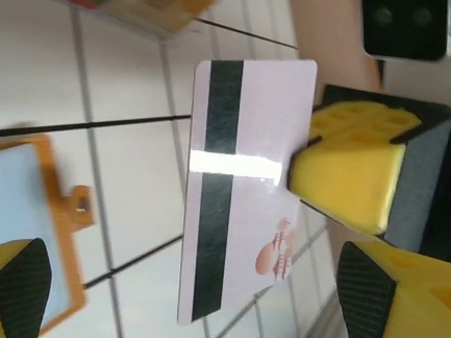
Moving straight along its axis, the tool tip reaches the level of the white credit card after 43mm.
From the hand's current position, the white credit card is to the right.
